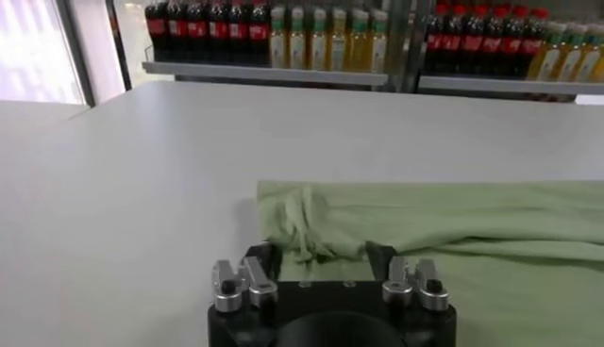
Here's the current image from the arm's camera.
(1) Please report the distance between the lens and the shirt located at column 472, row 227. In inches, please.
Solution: 10.0
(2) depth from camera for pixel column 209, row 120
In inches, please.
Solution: 18.4
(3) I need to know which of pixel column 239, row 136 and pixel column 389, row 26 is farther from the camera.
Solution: pixel column 389, row 26
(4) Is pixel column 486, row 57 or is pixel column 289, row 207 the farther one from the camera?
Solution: pixel column 486, row 57
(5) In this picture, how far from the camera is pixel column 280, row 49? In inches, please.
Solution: 43.2
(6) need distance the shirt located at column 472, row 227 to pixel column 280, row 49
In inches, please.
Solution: 39.4
